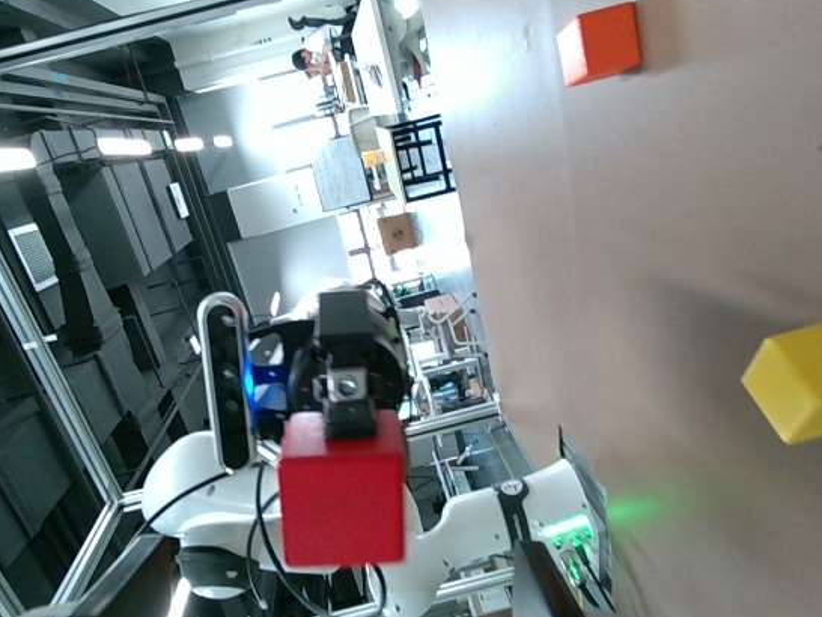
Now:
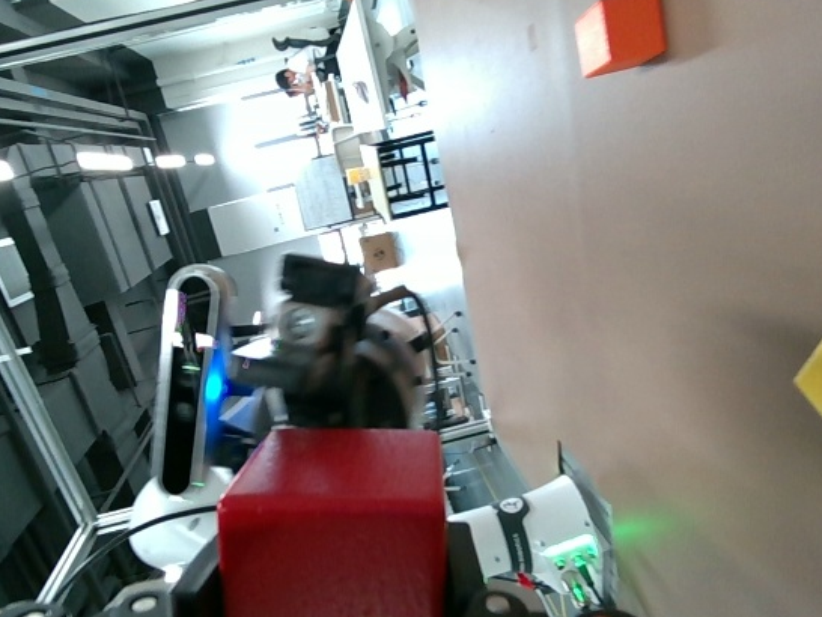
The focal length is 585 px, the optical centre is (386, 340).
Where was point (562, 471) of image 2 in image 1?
[562, 455]
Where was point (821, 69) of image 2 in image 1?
[768, 93]
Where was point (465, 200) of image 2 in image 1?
[472, 190]
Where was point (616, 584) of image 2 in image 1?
[611, 563]
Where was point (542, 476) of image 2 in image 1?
[546, 458]
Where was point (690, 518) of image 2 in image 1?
[671, 501]
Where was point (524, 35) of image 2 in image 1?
[520, 34]
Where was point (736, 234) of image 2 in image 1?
[704, 238]
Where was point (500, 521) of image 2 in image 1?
[500, 502]
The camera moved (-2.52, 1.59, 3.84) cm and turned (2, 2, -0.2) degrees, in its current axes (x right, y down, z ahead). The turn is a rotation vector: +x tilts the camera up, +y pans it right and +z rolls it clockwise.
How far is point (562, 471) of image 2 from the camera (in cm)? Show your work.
Match in image 1: (562, 455)
Lens distortion: small
Without the rotation = (562, 455) rotated by (-2, -2, 0.2) degrees = (541, 476)
Shift in x = 541 - 562 = -21 px
Pixels from centre = 541 - 386 = 155 px
Depth = (focal length * move right - pixels from centre * move ahead) / shift = (585 * (-2.52) - 155 * 3.84) / (-21) = (-1474.2 - 595.2) / (-21) = -2069.4 / (-21) = 98.5 cm
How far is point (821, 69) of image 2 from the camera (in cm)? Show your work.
Match in image 1: (768, 93)
Lens distortion: small
Without the rotation = (768, 93) rotated by (-2, -2, 0.2) degrees = (735, 123)
Shift in x = 735 - 821 = -86 px
Pixels from centre = 735 - 386 = 349 px
Depth = (focal length * move right - pixels from centre * move ahead) / shift = (585 * (-2.52) - 349 * 3.84) / (-86) = (-1474.2 - 1340.16) / (-86) = -2814.36 / (-86) = 32.7 cm
